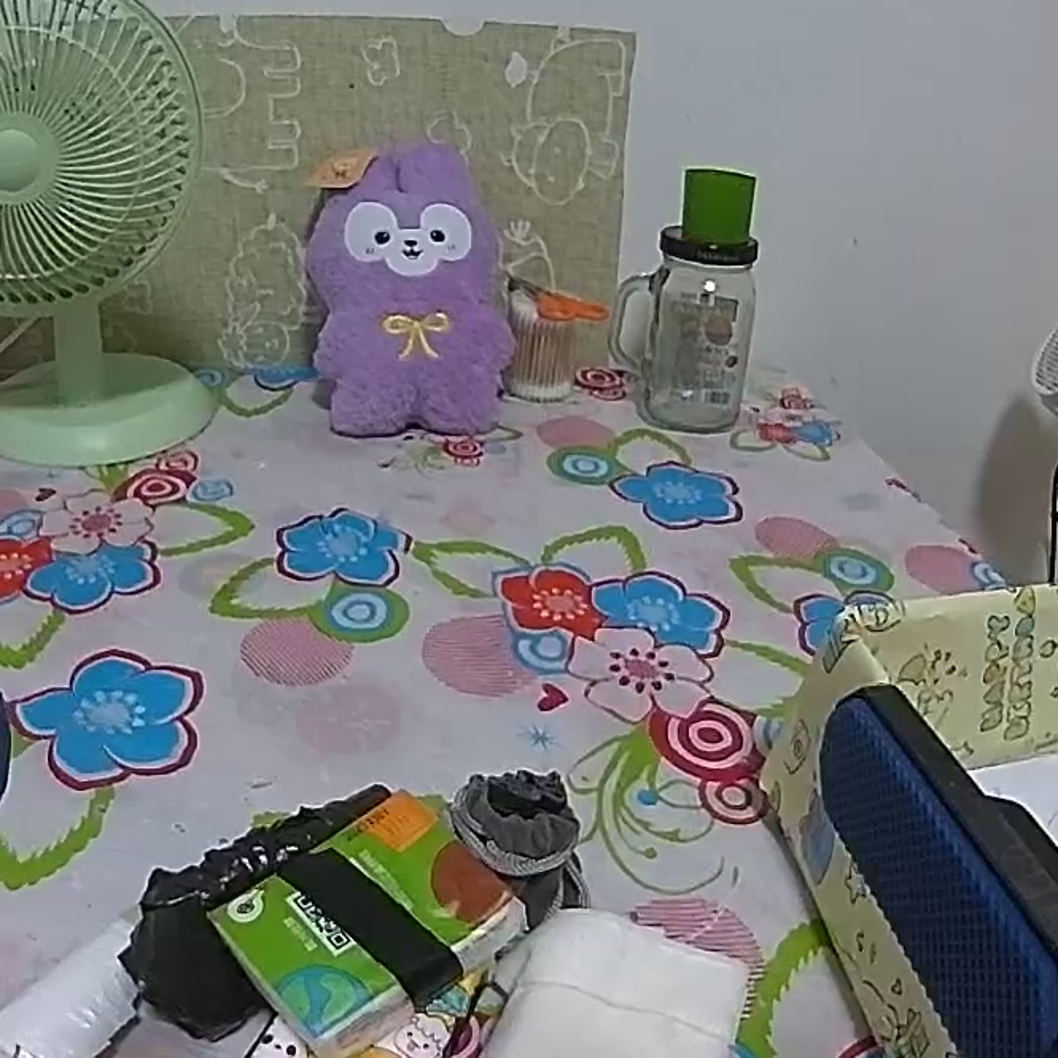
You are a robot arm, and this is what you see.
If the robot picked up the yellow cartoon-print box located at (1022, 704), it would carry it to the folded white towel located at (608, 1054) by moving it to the left in the frame.
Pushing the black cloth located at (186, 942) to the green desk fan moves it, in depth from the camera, farther
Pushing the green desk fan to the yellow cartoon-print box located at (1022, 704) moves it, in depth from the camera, closer
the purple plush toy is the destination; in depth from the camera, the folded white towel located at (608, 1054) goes farther
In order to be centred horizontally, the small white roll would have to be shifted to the right.
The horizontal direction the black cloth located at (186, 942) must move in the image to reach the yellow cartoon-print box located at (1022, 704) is right.
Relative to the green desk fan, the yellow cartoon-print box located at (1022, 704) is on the right in the image.
